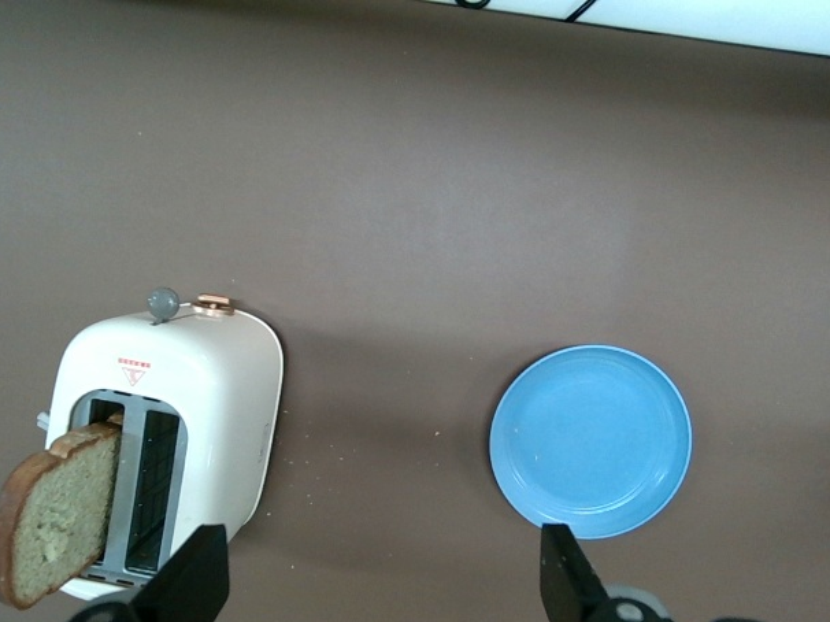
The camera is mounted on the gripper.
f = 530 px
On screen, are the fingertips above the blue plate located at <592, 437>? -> No.
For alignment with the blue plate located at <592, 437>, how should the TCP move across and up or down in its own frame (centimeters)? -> The in-plane displacement from the gripper axis to the blue plate located at <592, 437> amounts to 18.5 cm right and 7.5 cm down.
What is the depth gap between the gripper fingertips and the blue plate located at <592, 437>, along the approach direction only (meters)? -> Ignoring sideways offset, the blue plate located at <592, 437> is ahead of the fingertips along the gripper's axis by 0.370 m.
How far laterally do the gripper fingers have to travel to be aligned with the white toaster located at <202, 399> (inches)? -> The horizontal offset in the image from the tool tip to the white toaster located at <202, 399> is 5.8 in left.
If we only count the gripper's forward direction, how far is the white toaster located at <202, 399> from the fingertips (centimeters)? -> Moving straight along its axis, the tool tip reaches the level of the white toaster located at <202, 399> after 21.6 cm.
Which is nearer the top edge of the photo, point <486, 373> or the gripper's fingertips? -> Point <486, 373> is nearer the top of the photo than the gripper's fingertips.
